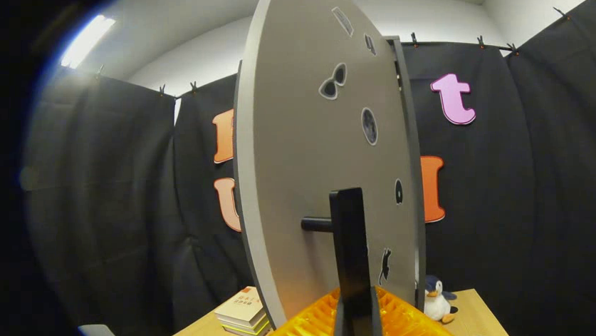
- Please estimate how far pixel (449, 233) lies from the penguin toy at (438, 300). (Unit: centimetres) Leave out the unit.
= 34
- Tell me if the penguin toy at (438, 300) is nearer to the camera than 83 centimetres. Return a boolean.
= True
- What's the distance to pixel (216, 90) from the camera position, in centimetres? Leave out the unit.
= 118
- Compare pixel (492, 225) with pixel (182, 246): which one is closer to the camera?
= pixel (492, 225)
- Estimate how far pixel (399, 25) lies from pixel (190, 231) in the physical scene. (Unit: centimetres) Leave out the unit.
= 161
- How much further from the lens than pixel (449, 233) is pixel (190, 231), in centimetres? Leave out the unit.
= 36
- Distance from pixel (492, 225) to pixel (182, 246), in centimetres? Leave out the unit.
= 142
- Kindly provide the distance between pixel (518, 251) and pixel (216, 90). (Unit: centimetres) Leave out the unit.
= 171
